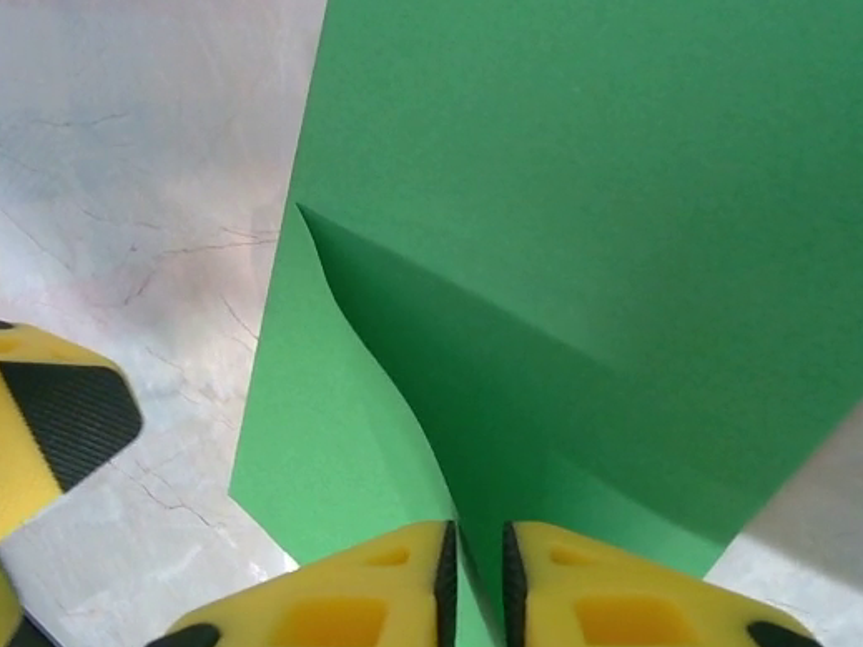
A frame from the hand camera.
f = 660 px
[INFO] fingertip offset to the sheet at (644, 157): 2 cm to the right, 5 cm up, 2 cm forward.
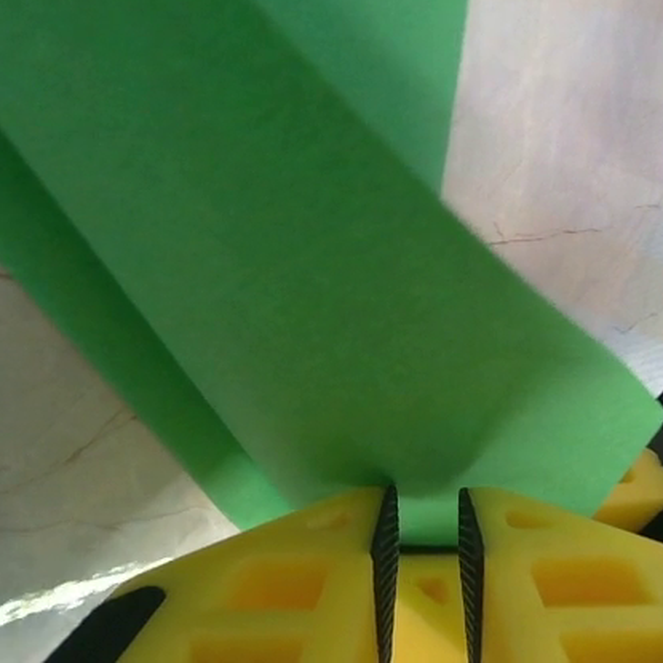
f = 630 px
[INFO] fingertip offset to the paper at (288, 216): 2 cm to the left, 5 cm up, 0 cm back.
